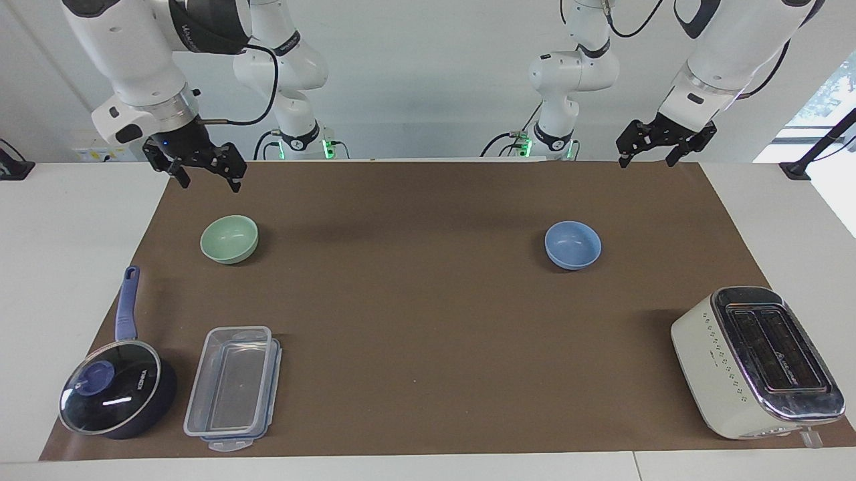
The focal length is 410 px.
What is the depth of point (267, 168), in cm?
121.8
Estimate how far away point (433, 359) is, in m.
0.89
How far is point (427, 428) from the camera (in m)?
0.81
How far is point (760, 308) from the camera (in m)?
0.79
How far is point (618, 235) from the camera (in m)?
1.10
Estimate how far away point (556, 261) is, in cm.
103.6
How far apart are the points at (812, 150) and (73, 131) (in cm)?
279.5
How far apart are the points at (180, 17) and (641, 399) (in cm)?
103.1
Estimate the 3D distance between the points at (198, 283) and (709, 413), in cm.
114.3
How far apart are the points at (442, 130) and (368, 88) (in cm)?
39.9
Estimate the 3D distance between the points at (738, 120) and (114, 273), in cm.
253.2
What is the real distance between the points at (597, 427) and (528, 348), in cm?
19.9
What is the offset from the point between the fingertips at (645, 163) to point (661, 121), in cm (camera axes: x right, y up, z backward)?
-3.2, 4.7, 11.1
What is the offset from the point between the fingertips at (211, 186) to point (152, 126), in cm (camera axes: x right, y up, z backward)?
1.6, 5.7, 18.2
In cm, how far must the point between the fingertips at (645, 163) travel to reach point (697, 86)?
21.0
